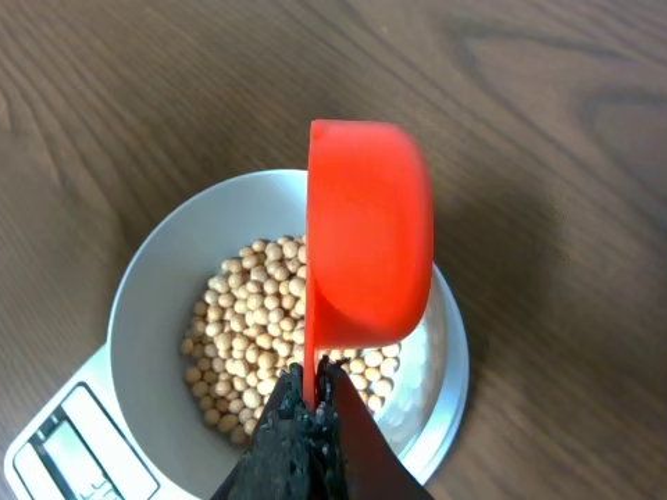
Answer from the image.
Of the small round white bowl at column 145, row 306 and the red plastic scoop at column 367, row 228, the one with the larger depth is the small round white bowl.
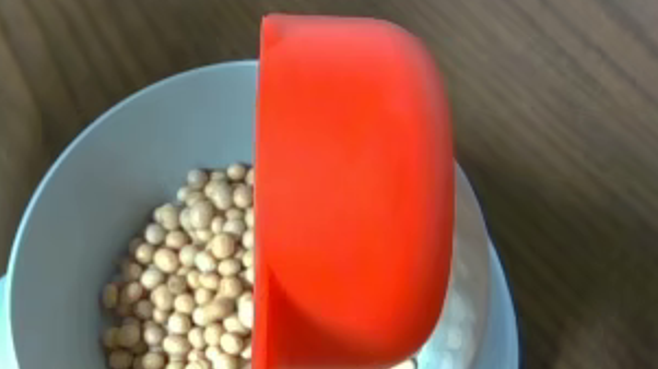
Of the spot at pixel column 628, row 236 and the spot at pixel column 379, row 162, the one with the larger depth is the spot at pixel column 628, row 236.
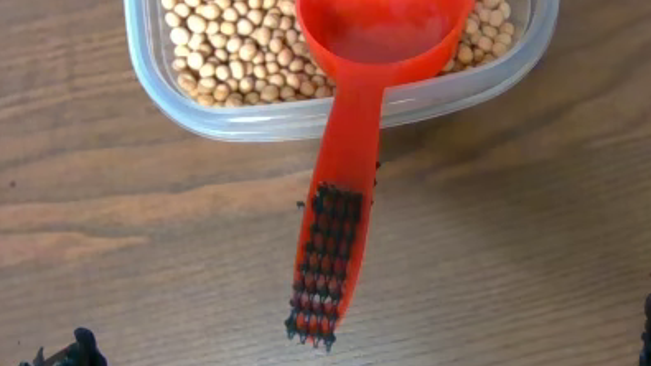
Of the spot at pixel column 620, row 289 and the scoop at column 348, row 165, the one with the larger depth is the spot at pixel column 620, row 289.
